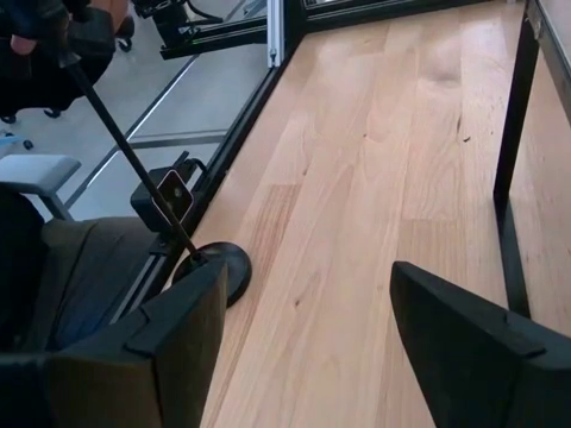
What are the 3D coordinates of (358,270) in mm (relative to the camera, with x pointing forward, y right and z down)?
(284, 53, 41)

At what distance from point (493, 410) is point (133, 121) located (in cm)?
275.2

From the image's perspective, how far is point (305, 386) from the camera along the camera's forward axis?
235mm

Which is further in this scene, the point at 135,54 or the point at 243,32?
the point at 135,54

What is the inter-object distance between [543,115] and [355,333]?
261mm

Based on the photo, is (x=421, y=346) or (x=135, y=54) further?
(x=135, y=54)

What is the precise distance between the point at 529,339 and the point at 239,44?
71.0cm

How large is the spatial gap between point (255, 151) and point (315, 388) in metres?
0.27

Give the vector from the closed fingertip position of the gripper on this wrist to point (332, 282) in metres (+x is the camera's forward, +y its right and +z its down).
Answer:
(0.173, 0.026, 0.032)

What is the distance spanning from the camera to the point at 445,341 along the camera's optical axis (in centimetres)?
7.9

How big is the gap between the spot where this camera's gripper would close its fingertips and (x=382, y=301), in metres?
0.17

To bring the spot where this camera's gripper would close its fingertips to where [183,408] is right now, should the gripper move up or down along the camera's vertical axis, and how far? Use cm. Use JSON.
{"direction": "down", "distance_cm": 1.9}

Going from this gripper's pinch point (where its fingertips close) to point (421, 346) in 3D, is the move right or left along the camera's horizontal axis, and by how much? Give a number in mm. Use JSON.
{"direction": "right", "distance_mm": 23}

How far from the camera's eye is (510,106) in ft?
0.79

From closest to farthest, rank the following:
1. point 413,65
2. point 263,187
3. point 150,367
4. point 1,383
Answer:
1. point 1,383
2. point 150,367
3. point 263,187
4. point 413,65

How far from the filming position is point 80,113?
2.90 m

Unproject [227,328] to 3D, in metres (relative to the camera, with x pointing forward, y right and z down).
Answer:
(0.280, -0.042, 0.083)

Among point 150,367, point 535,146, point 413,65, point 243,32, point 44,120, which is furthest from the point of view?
point 44,120

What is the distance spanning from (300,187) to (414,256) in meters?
0.13

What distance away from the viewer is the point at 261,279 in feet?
0.99

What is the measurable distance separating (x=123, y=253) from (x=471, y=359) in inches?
18.45

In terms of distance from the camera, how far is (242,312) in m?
0.29

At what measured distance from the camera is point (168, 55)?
0.74 meters

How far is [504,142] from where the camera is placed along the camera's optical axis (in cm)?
26.0

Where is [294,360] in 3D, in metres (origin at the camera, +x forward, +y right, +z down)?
(0.249, 0.006, 0.095)

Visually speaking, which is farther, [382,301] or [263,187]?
[263,187]

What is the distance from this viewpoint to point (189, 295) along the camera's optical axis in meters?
0.08
